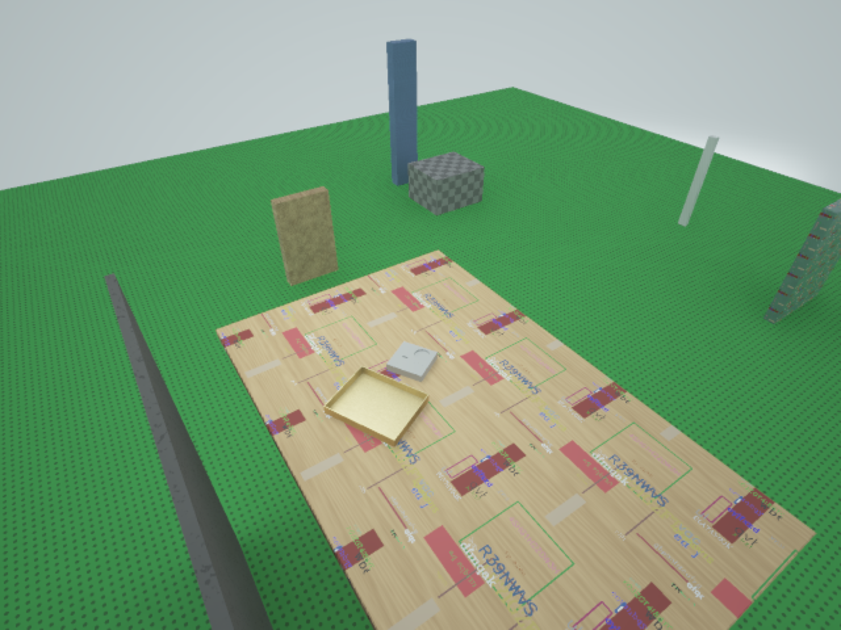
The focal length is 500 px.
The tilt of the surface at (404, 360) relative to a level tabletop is 0 degrees.
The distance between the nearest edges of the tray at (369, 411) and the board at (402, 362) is 35 mm.
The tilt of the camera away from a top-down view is 51 degrees.
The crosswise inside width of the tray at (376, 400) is 137 mm.
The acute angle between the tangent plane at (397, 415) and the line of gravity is 90 degrees.
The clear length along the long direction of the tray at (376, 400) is 174 mm.
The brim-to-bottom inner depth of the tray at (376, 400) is 21 mm.
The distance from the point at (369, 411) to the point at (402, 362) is 148 mm.
